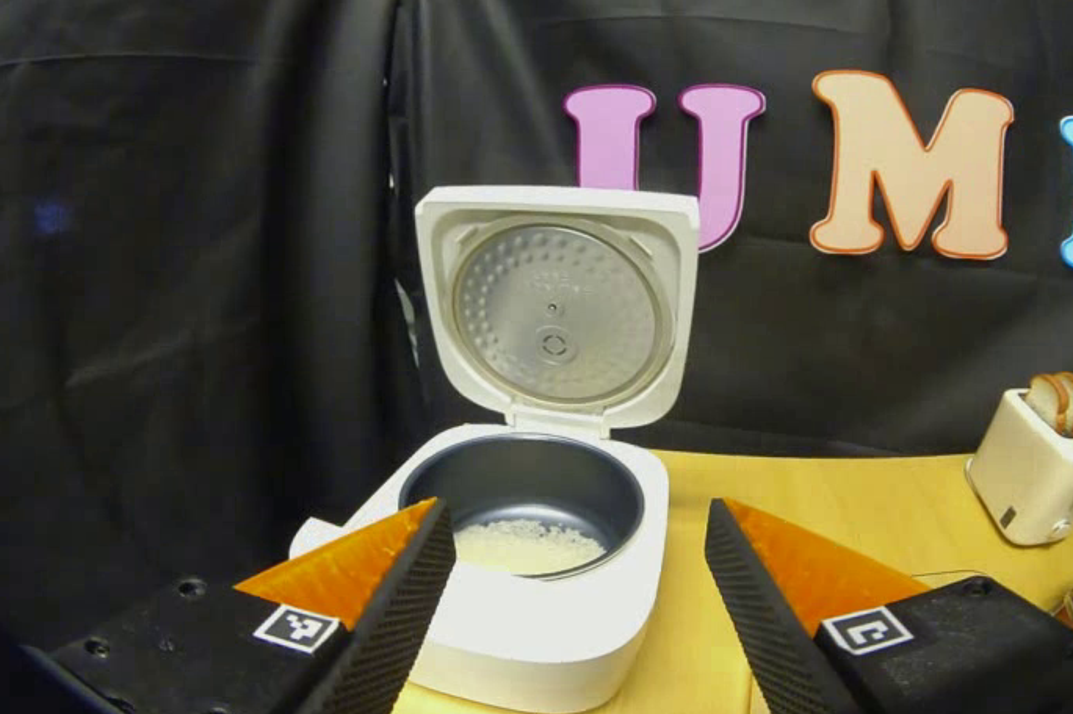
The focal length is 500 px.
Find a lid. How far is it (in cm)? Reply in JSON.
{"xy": [555, 262], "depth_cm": 38.5}
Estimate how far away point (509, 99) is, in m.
0.728
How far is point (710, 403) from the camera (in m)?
0.779
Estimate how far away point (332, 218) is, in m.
0.654
